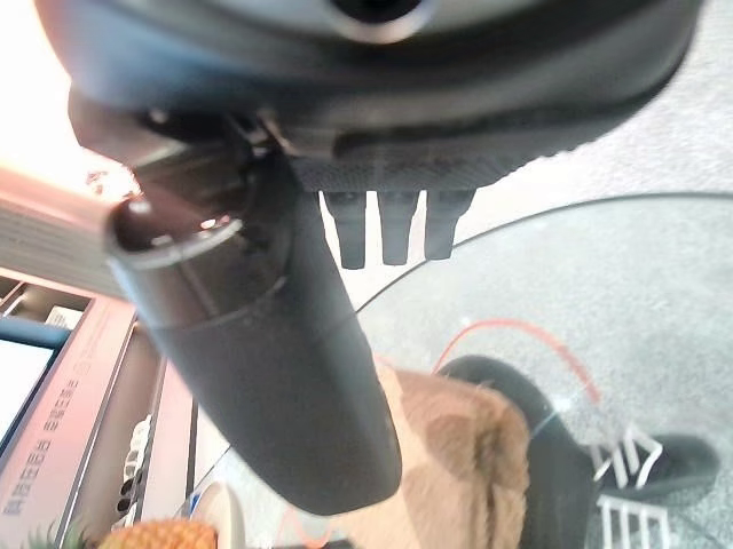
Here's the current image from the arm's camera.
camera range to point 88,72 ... 1.7 inches
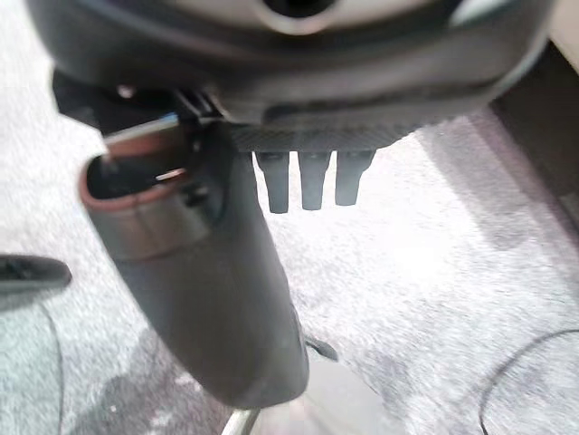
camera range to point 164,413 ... 14.9 inches
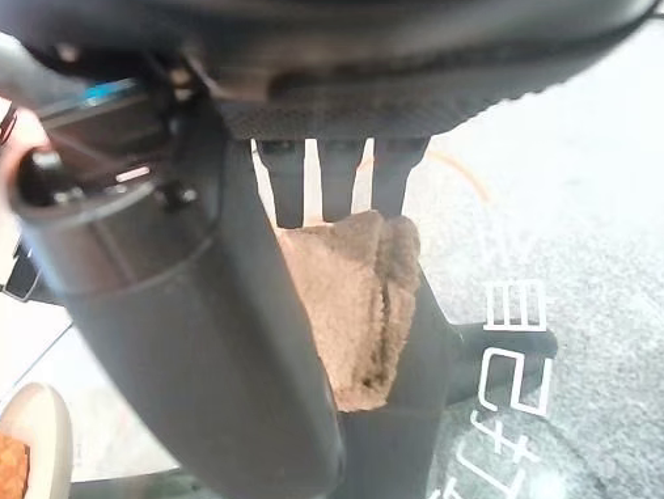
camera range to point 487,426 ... 6.3 inches
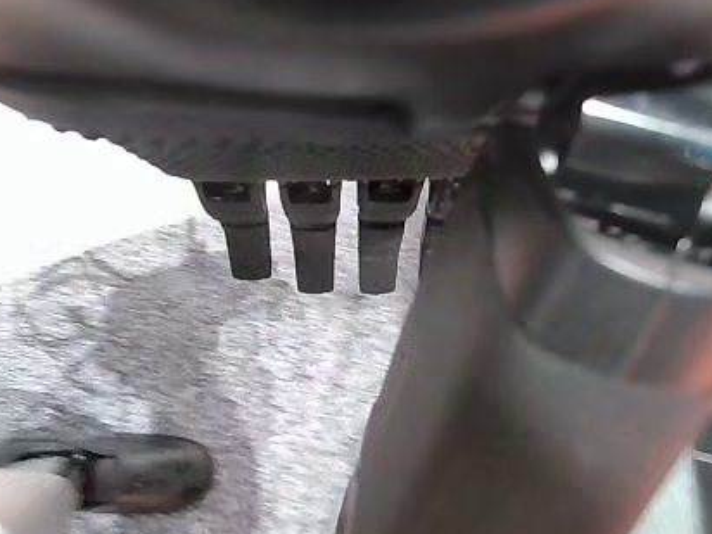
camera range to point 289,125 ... 2.6 inches
